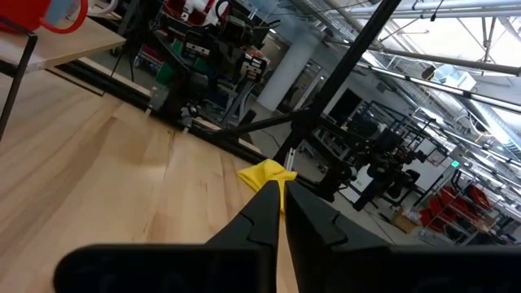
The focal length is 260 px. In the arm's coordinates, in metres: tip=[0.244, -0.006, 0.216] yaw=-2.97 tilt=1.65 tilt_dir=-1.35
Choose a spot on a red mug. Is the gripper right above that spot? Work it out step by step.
Red mug: pixel (31, 17)
Spot straight below the gripper: below the picture
Gap right in the picture ≈ -0.285 m
Gap up in the picture ≈ 0.210 m
Picture right, in the arm's axes = (cos(yaw), sin(yaw)) = (cos(-2.97), sin(-2.97)) = (-0.985, -0.171)
Picture up, in the arm's axes = (-sin(yaw), cos(yaw)) = (0.171, -0.985)
Move = gap right × picture right + gap up × picture up = -0.285 × (-0.985, -0.171) + 0.210 × (0.171, -0.985) = (0.317, -0.158) m
New position = tip + move = (0.244, -0.006) + (0.317, -0.158) = (0.561, -0.164) m
Distance to move = √(0.317² + (-0.158)²) = 0.354 m
Lined up (within 0.02 m)? 0.354 ≥ 0.02, so no
